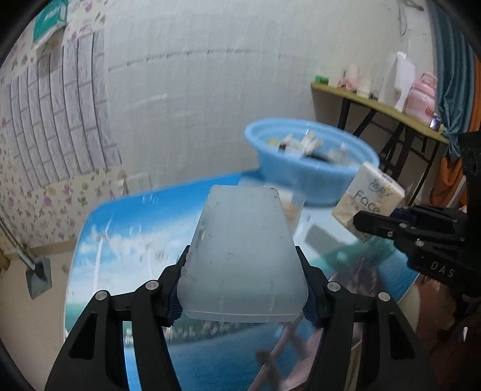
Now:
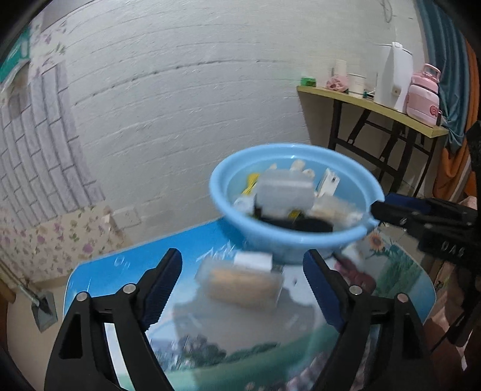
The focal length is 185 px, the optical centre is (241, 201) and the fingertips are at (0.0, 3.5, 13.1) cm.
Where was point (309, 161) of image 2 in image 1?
[320, 136]
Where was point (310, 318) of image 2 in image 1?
[323, 246]
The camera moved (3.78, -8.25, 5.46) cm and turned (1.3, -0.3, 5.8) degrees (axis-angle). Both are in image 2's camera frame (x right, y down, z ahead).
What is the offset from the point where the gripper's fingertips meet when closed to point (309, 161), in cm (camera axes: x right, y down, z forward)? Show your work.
In image 1: (320, 136)
Lens distortion: too large to triangulate
Depth ≈ 33.5 cm
Right of the camera ≈ 13.1 cm
Down from the camera ≈ -7.8 cm
From the fingertips = (right, down, depth) - fingertips = (13.1, -7.8, 33.5) - (0.0, 3.5, 13.1) = (13.1, -11.3, 20.4) cm
Would the fingertips close on that exact spot? no
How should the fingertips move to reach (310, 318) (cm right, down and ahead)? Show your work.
In image 1: (323, 246)
Lens distortion: too large to triangulate
Depth ≈ 17.3 cm
Right of the camera ≈ 8.1 cm
Down from the camera ≈ 13.6 cm
From the fingertips = (right, down, depth) - fingertips = (8.1, 13.6, 17.3) - (0.0, 3.5, 13.1) = (8.1, 10.1, 4.2) cm
Would the fingertips close on that exact spot? no
